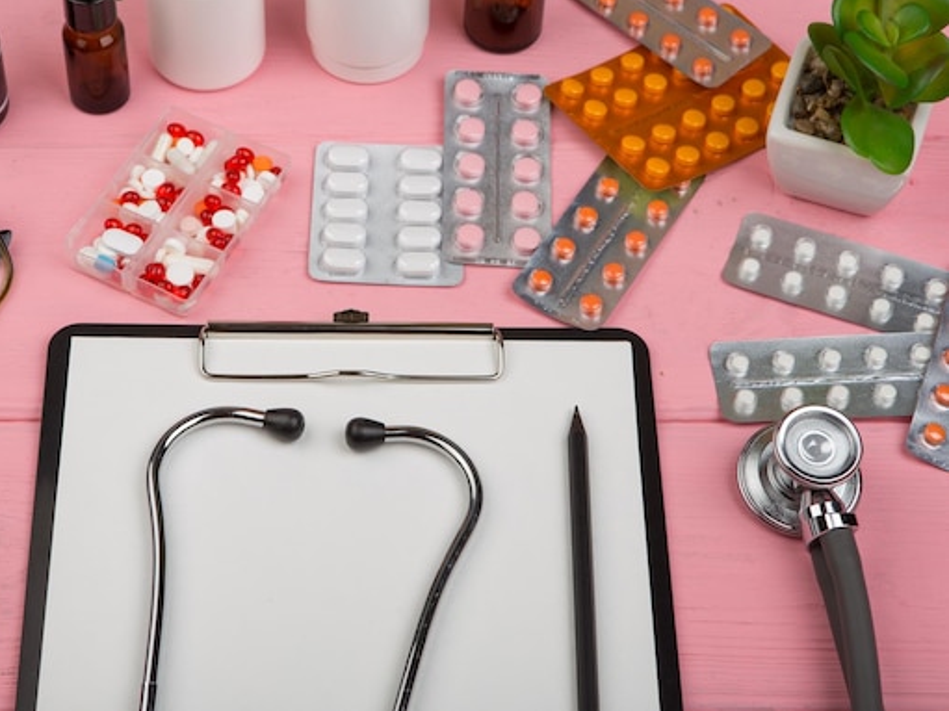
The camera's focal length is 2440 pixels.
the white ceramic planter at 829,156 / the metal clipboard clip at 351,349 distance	20.9 cm
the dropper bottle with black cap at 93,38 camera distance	100.8 cm
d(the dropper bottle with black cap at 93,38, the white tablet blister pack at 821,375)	32.8 cm
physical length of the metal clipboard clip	12.1 cm
